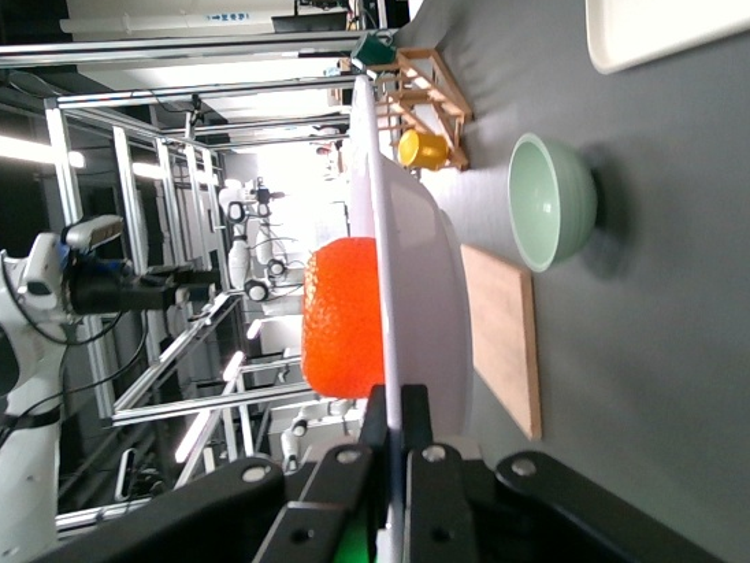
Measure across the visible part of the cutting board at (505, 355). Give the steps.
Real size ≈ 24.9 cm
Opposite edges: (495, 258), (513, 419)
Size in pixels = √((513 − 495)² + (419 − 258)²) = 162 px
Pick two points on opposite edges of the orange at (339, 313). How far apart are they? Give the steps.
Real size ≈ 6.3 cm
Opposite edges: (336, 241), (344, 398)
Size in pixels = √((344 − 336)² + (398 − 241)²) = 157 px
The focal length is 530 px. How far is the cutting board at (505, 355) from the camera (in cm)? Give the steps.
Distance = focal length × real size ÷ size in pixels = 530 × 24.9 ÷ 162 = 81.5 cm
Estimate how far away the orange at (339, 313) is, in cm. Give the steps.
Distance = focal length × real size ÷ size in pixels = 530 × 6.3 ÷ 157 = 21.3 cm
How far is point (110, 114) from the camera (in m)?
2.235
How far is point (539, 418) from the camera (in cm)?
73.1
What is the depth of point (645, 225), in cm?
43.5
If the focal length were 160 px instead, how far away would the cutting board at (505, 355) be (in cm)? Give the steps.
Distance = focal length × real size ÷ size in pixels = 160 × 24.9 ÷ 162 = 24.6 cm
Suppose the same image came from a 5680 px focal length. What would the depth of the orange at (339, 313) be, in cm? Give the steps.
Distance = focal length × real size ÷ size in pixels = 5680 × 6.3 ÷ 157 = 227.9 cm
